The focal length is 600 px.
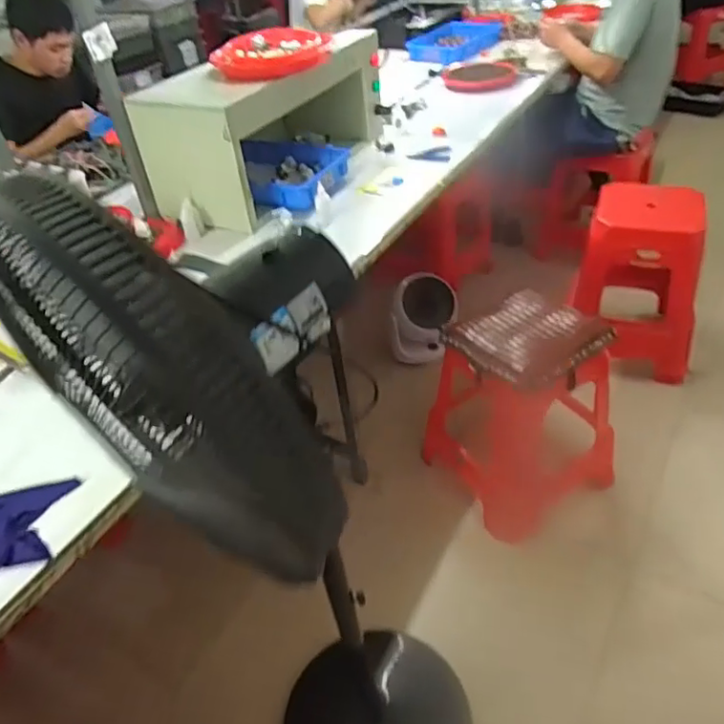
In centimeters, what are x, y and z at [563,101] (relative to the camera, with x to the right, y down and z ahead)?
(76.9, -99.5, 227.9)

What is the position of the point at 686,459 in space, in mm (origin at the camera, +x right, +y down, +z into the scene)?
(961, 290, 1766)

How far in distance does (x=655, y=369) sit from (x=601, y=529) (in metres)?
0.69

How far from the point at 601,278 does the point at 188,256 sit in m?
1.29

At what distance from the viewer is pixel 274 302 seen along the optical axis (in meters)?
0.57

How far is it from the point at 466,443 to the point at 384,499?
328mm

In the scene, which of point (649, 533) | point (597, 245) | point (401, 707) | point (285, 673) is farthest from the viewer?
point (285, 673)

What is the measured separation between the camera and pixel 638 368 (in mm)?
2079

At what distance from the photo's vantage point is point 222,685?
80.59 inches

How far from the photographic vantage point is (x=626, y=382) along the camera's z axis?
2.06 m

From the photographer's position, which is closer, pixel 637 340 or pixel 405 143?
pixel 405 143

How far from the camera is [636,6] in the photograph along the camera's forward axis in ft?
6.58

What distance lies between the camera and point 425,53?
2503 mm

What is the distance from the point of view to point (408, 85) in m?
2.26

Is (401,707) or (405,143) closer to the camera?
(401,707)

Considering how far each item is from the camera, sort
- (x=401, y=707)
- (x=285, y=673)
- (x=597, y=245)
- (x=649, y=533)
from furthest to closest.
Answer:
(x=285, y=673) > (x=597, y=245) > (x=649, y=533) > (x=401, y=707)

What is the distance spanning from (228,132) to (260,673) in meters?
1.80

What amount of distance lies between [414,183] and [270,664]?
1700 millimetres

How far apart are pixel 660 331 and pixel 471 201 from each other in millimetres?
830

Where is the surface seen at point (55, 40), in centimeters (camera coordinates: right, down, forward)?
(-101.2, -106.2, 197.0)

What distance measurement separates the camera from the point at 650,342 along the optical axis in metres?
2.05

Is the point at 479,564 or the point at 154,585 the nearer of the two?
the point at 479,564

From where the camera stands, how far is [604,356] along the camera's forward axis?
1.44m
